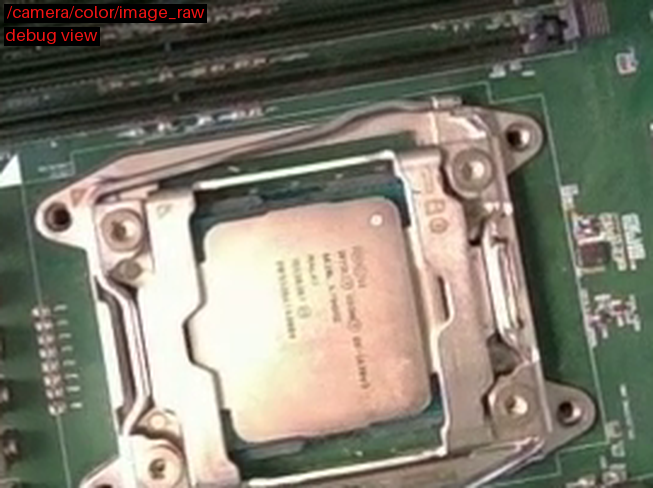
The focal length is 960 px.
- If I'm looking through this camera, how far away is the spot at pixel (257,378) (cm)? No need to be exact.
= 19
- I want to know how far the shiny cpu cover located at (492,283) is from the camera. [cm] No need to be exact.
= 19
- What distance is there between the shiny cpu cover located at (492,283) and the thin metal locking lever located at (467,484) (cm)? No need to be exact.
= 4
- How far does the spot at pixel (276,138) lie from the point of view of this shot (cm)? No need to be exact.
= 19
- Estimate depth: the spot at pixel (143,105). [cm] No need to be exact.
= 19
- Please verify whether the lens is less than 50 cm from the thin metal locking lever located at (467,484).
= Yes
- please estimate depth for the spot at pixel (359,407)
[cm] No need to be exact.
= 19
